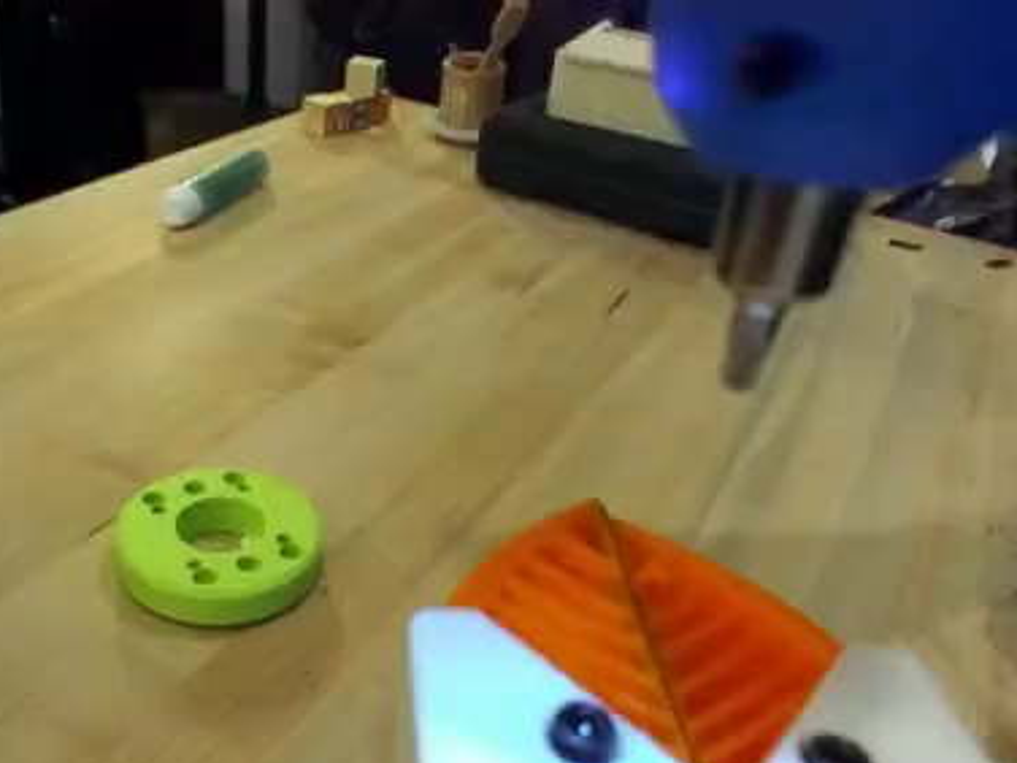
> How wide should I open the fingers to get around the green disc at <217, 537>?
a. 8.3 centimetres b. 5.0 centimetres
a. 8.3 centimetres
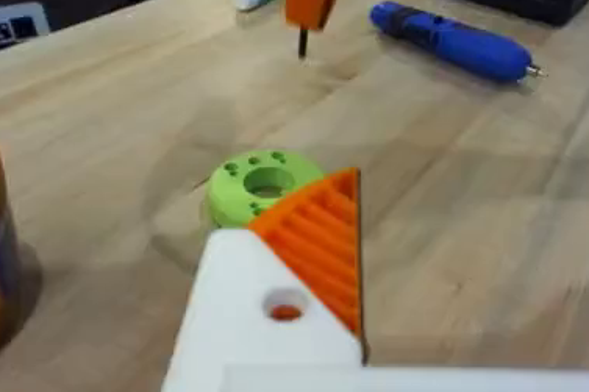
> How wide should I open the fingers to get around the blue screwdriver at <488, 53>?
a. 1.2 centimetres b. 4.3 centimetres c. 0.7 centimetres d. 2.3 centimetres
b. 4.3 centimetres
